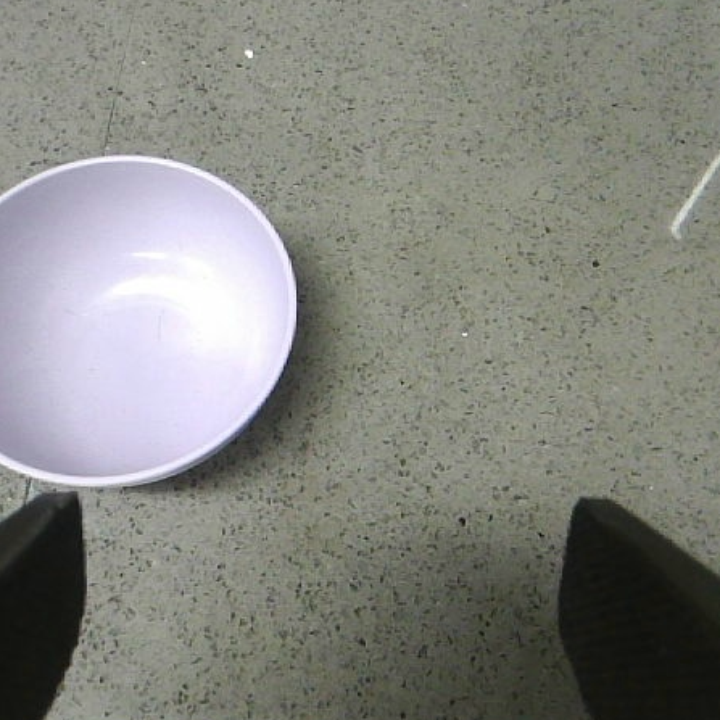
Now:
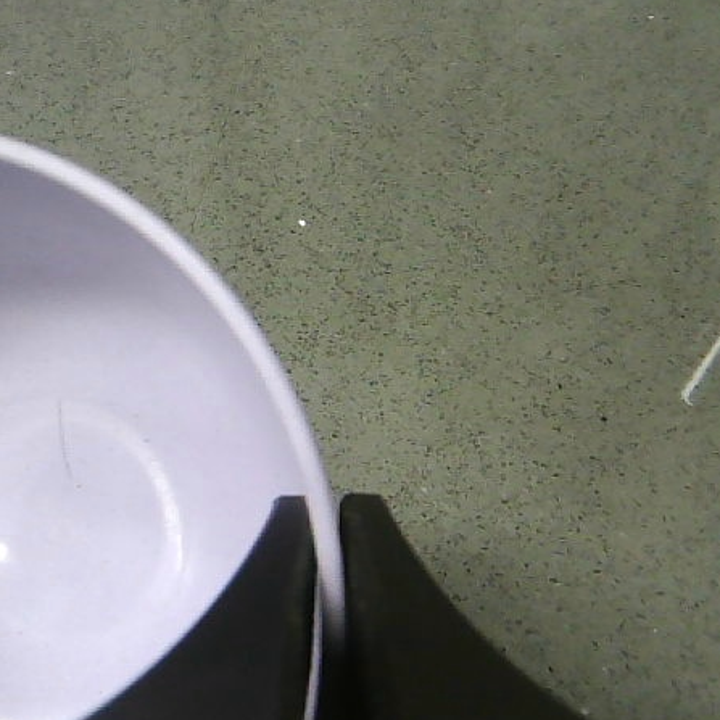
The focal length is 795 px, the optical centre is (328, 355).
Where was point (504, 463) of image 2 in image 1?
[488, 319]
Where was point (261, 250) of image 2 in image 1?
[204, 90]
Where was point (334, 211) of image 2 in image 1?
[285, 38]
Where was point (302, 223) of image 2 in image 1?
[249, 54]
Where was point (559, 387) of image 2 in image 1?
[547, 231]
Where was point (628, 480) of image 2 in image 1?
[623, 330]
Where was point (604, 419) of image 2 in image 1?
[596, 264]
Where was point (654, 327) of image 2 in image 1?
[652, 156]
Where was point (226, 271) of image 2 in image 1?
[164, 117]
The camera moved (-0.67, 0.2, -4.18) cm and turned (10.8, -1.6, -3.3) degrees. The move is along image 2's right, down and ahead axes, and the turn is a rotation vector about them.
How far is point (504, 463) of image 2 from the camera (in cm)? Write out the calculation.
Match in image 1: (488, 319)
Lens distortion: small
With the camera's turn undone = (488, 319) rotated by (-10.8, 1.6, 3.3) degrees = (511, 480)
Shift in y = 480 − 463 = 17 px
Pixels from centre = 480 − 355 = 125 px
Depth = (focal length × move down − pixels from centre × move ahead) ÷ shift = (795 × 0.2 − 125 × (-4.18)) ÷ 17 = (159 − (-522.5)) ÷ 17 = 681.5 ÷ 17 = 40.1 cm
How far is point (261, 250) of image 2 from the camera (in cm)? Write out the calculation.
Match in image 1: (204, 90)
Lens distortion: small
With the camera's turn undone = (204, 90) rotated by (-10.8, 1.6, 3.3) degrees = (242, 243)
Shift in x = 242 − 261 = -19 px
Pixels from centre = 242 − 328 = -86 px
Depth = (focal length × move right − pixels from centre × move ahead) ÷ shift = (795 × (-0.67) − (-86) × (-4.18)) ÷ (-19) = (-532.65 − 359.48) ÷ (-19) = -892.13 ÷ (-19) = 47.0 cm
